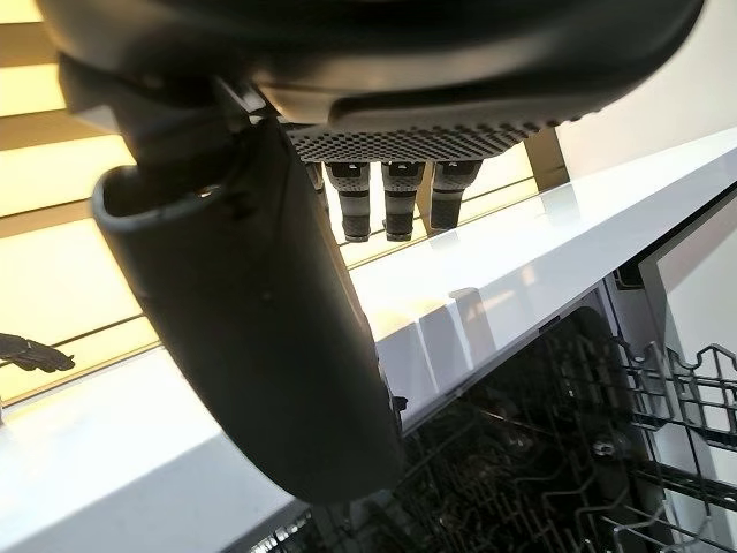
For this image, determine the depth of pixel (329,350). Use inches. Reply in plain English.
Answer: In this image, the depth of pixel (329,350) is roughly 2.6 in.
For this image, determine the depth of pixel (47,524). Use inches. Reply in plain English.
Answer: In this image, the depth of pixel (47,524) is roughly 4.3 in.
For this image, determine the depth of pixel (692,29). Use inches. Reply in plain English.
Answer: In this image, the depth of pixel (692,29) is roughly 2.1 in.
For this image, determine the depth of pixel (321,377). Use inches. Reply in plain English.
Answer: In this image, the depth of pixel (321,377) is roughly 2.6 in.
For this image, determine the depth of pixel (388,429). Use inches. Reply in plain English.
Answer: In this image, the depth of pixel (388,429) is roughly 3.4 in.
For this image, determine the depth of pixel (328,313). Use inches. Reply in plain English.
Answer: In this image, the depth of pixel (328,313) is roughly 2.5 in.
